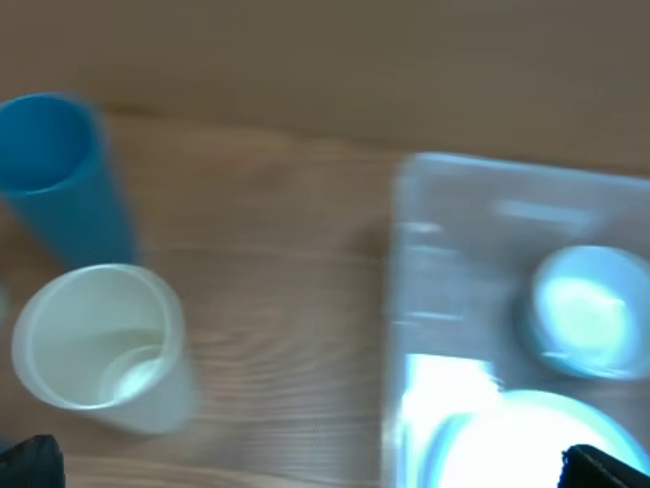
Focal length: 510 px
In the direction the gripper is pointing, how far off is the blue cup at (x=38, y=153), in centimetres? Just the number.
33.8
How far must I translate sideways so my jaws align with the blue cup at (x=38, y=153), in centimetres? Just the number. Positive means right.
-22.4
